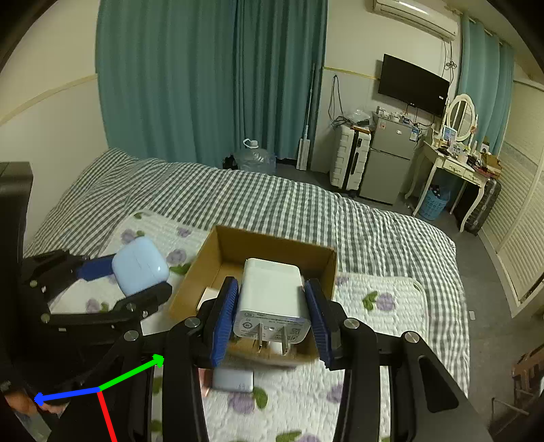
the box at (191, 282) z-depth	31.1 centimeters
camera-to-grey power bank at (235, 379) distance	25.8 centimeters
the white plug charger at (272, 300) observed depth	10.4 centimeters
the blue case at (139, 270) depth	14.1 centimeters
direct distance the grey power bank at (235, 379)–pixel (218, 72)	218.0 centimeters
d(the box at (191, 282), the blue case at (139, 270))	18.0 centimeters
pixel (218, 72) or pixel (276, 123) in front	pixel (218, 72)
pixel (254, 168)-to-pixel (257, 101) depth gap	26.5 centimeters
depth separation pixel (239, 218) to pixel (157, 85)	47.9 centimeters
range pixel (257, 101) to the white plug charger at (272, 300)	236.0 centimeters
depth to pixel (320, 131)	200.8 centimeters
